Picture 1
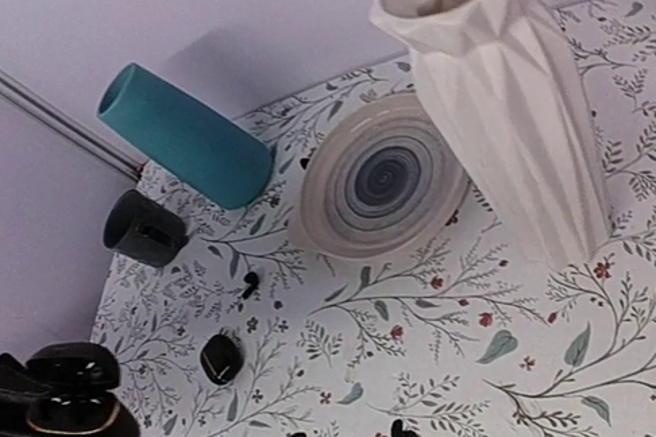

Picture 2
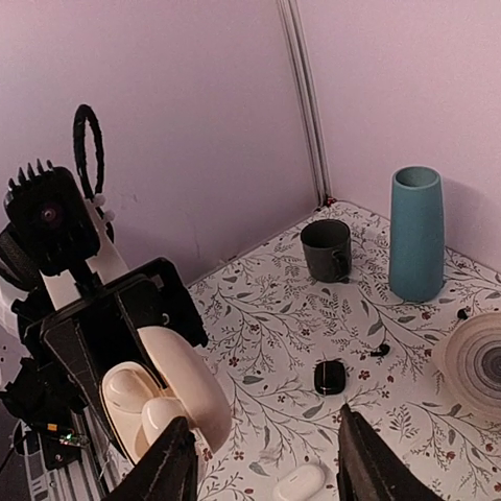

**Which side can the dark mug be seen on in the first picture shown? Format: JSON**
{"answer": "left"}

